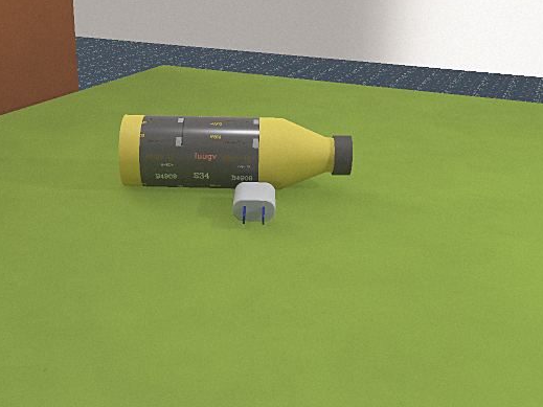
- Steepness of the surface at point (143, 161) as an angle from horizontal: 90 deg
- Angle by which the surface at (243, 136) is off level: 46 deg
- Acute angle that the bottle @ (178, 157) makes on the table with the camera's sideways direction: 1 deg
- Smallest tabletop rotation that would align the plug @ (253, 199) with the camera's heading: 1 deg
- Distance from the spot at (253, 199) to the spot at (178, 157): 0.07 m
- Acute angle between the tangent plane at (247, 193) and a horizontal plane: 2 deg
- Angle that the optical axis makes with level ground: 21 deg
